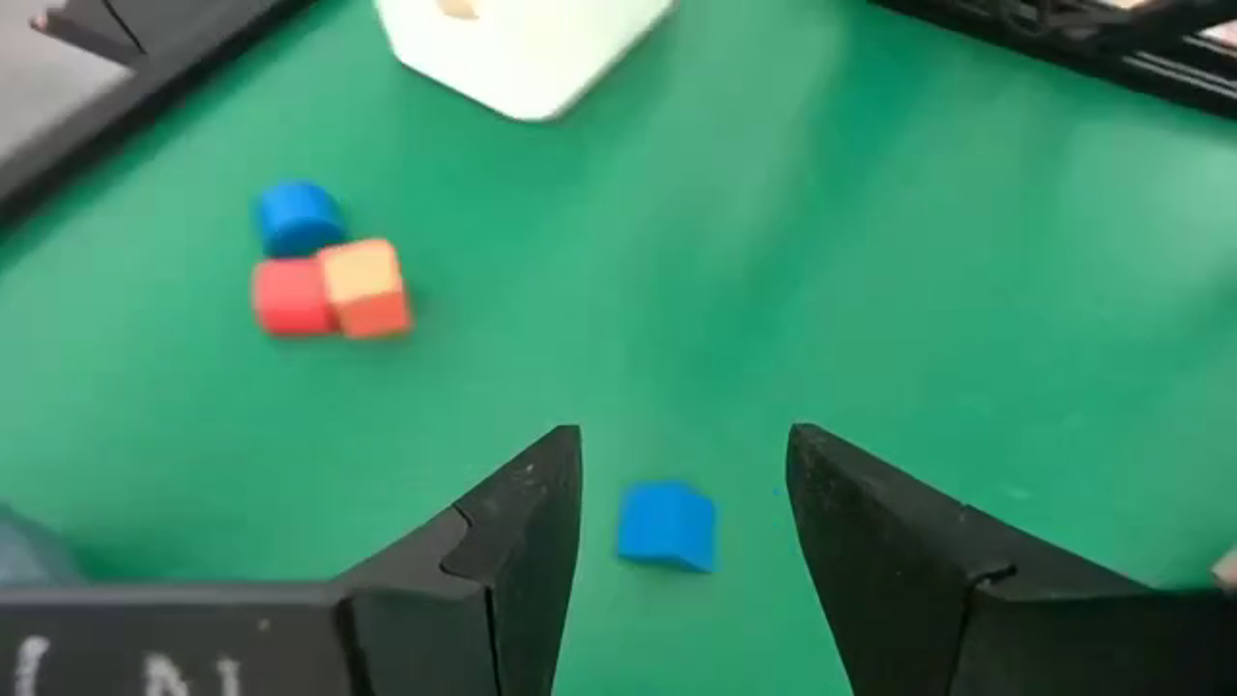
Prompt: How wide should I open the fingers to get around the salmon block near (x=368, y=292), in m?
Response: around 0.031 metres

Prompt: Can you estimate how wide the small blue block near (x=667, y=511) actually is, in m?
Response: around 0.037 metres

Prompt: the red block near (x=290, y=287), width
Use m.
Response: around 0.032 metres

